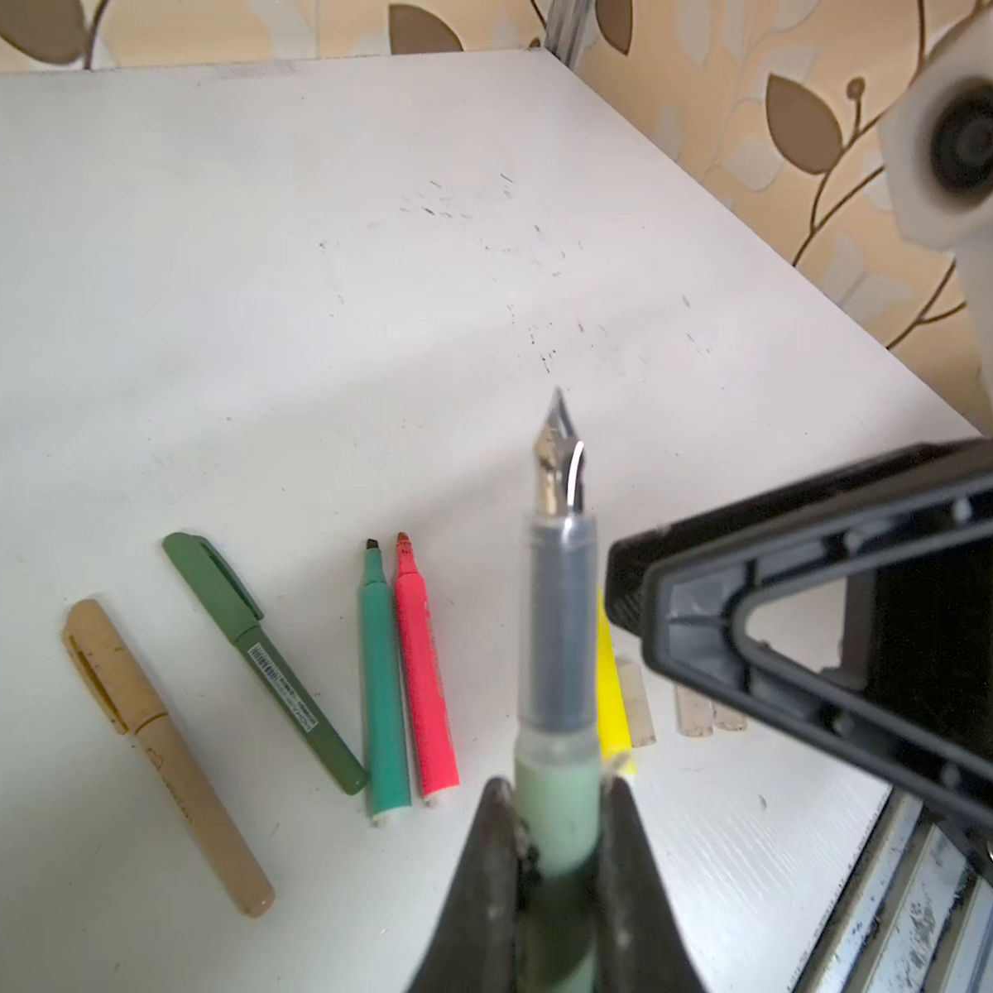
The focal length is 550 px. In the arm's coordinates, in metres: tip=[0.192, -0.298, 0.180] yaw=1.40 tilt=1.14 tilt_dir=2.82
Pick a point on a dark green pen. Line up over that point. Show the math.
Dark green pen: pixel (263, 663)
Where the gripper would land: (556, 807)
Gap right in the picture ≈ -0.080 m
Gap up in the picture ≈ 0.071 m
Picture right, in the arm's axes = (cos(yaw), sin(yaw)) = (cos(1.40), sin(1.40)) = (0.170, 0.985)
Picture up, in the arm's axes = (-sin(yaw), cos(yaw)) = (-0.985, 0.170)
Move = gap right × picture right + gap up × picture up = -0.080 × (0.170, 0.985) + 0.071 × (-0.985, 0.170) = (-0.084, -0.067) m
Goal = tip + move = (0.192, -0.298) + (-0.084, -0.067) = (0.108, -0.365) m
Distance to move = √((-0.084)² + (-0.067)²) = 0.107 m
Lined up already (within 0.02 m)? 0.107 ≥ 0.02, so no
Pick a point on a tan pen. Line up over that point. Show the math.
Tan pen: pixel (167, 756)
Where the gripper would land: (556, 807)
Gap right in the picture ≈ -0.106 m
Gap up in the picture ≈ 0.037 m
Picture right, in the arm's axes = (cos(yaw), sin(yaw)) = (cos(1.40), sin(1.40)) = (0.170, 0.985)
Picture up, in the arm's axes = (-sin(yaw), cos(yaw)) = (-0.985, 0.170)
Move = gap right × picture right + gap up × picture up = -0.106 × (0.170, 0.985) + 0.037 × (-0.985, 0.170) = (-0.054, -0.098) m
Goal = tip + move = (0.192, -0.298) + (-0.054, -0.098) = (0.138, -0.396) m
Distance to move = √((-0.054)² + (-0.098)²) = 0.112 m
Lined up already (within 0.02 m)? 0.112 ≥ 0.02, so no
